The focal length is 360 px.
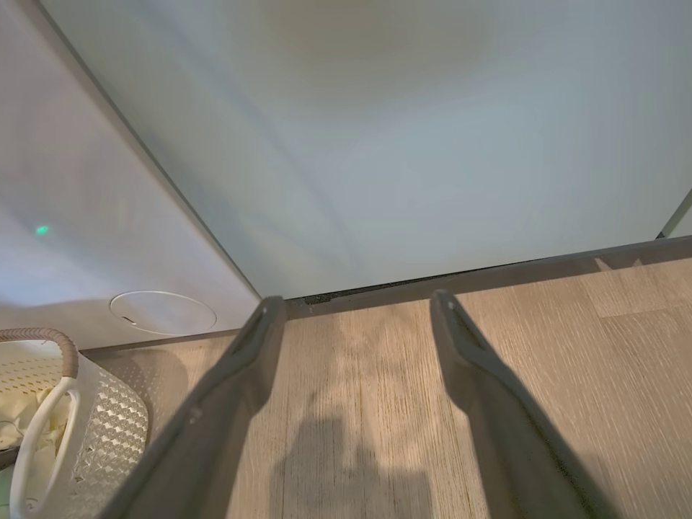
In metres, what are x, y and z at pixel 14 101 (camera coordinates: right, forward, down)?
(-0.188, 0.197, -0.090)

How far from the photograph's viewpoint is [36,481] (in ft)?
0.920

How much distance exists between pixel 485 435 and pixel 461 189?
22.8cm

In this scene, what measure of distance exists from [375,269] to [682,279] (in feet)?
1.251

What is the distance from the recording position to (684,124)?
229 millimetres

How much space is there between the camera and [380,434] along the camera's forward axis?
373mm

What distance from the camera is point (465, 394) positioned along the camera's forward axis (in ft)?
0.266

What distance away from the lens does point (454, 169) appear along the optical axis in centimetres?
25.4

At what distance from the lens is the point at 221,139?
226 millimetres

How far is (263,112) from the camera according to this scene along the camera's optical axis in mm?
212

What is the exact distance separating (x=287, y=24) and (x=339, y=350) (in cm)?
35.0

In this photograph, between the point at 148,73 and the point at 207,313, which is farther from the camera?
the point at 207,313

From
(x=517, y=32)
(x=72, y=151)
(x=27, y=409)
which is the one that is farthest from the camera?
(x=27, y=409)

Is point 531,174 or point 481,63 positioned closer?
point 481,63

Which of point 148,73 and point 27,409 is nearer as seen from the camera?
point 148,73

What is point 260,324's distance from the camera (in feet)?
0.305

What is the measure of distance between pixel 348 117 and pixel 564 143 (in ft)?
0.507

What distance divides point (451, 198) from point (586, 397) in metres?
0.265

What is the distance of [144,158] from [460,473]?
386 millimetres

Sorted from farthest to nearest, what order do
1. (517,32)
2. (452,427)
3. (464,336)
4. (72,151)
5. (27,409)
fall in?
(27,409) → (452,427) → (72,151) → (517,32) → (464,336)

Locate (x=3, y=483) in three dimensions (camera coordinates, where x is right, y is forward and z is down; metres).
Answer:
(-0.352, 0.350, 0.230)

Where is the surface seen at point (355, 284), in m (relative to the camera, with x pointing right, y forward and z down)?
(0.011, 0.377, 0.027)

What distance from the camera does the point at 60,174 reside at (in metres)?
0.241
